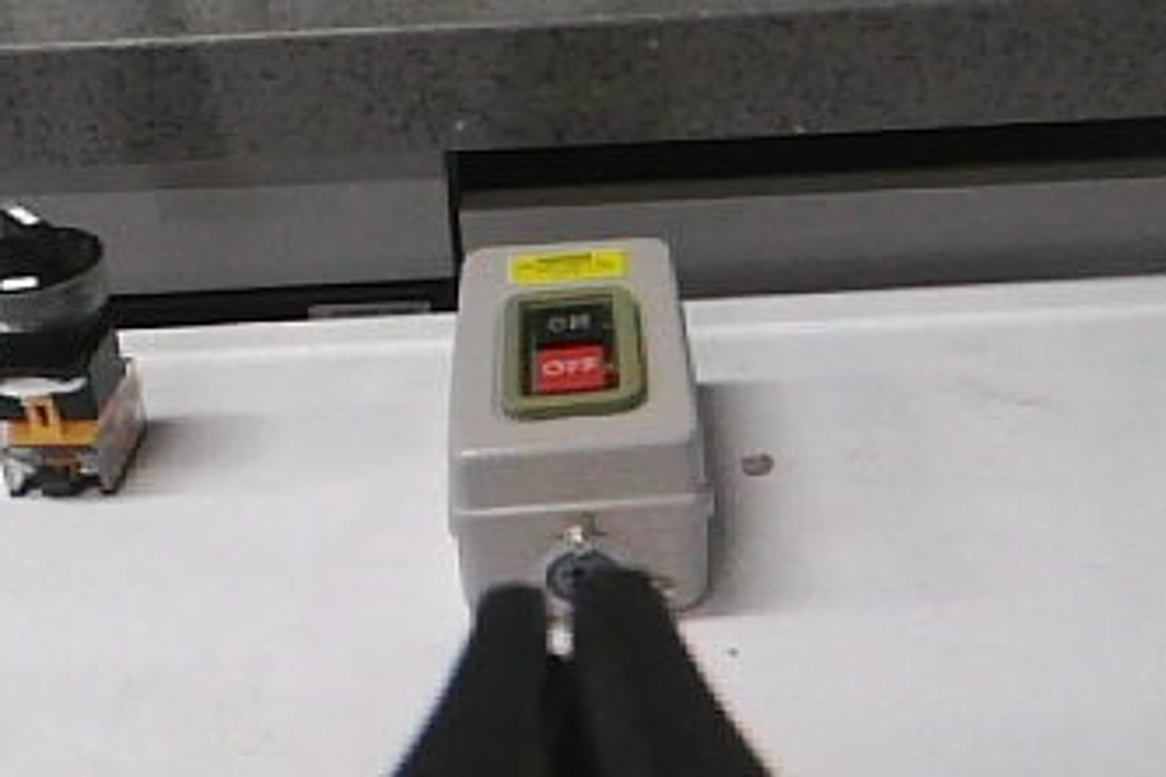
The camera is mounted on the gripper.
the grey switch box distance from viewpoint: 14.8 inches
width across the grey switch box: 2.2 inches
